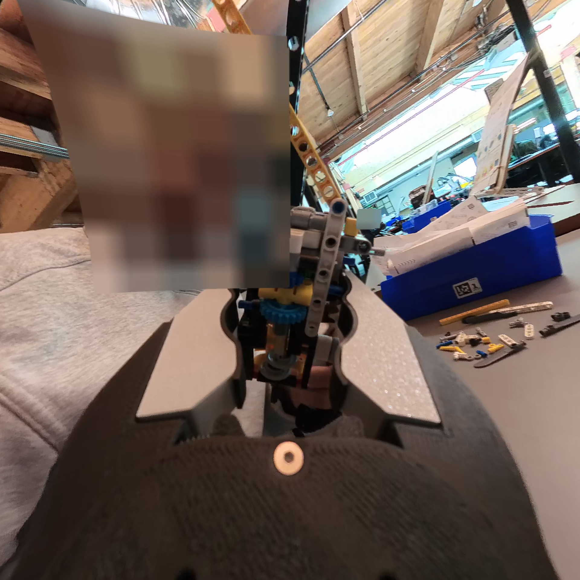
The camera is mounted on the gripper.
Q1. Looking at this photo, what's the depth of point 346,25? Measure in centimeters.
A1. 302.1 centimeters.

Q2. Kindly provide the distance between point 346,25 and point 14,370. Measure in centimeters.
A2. 448.5 centimeters.

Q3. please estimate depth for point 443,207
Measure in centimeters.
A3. 173.8 centimeters.

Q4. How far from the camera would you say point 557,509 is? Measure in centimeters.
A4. 15.6 centimeters.

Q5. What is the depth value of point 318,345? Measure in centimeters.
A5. 13.5 centimeters.

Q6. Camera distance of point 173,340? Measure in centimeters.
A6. 8.3 centimeters.

